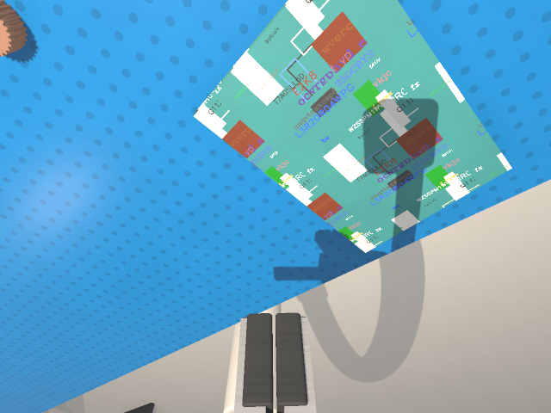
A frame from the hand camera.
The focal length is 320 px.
> What's the distance to the book near column 353, row 118 from the camera position? Round it.
19 centimeters
> I'd like to know the distance between the book near column 353, row 118 and the surface at column 475, row 295. Round it.
155 centimeters
> From where this photo was taken, how far away is the surface at column 475, row 295? Round it.
142 centimeters
> Tell me the distance from the camera to the surface at column 467, row 338. Round it.
166 centimeters
> Which lies at the greater depth: the surface at column 182, row 160 or the surface at column 125, row 7?
the surface at column 182, row 160
> Which is closer: the surface at column 413, row 83, the surface at column 94, row 393?
the surface at column 413, row 83
> I'd like the distance from the camera to the surface at column 230, row 108. Round it.
19 centimeters
